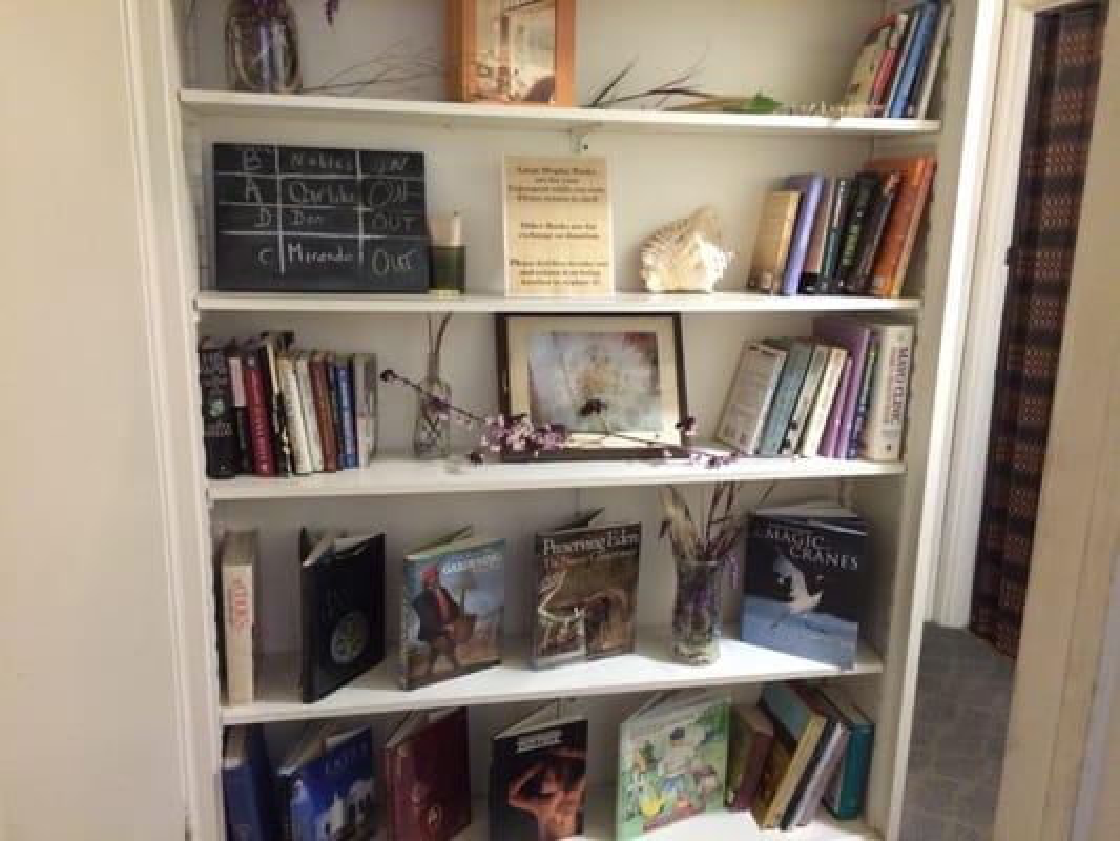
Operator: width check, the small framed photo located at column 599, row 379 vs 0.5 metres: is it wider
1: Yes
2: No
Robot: 2
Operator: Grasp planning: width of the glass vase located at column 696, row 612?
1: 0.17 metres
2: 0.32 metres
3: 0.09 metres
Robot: 3
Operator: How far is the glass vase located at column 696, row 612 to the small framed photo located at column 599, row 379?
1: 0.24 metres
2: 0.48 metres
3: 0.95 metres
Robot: 2
